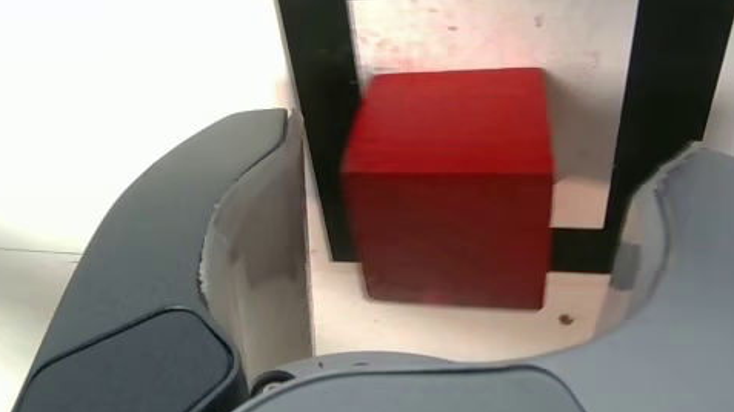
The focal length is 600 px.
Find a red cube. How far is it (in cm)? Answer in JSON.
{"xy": [448, 157], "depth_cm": 11.8}
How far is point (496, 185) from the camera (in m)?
0.113
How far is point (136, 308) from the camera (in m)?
0.075
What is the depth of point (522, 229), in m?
0.117
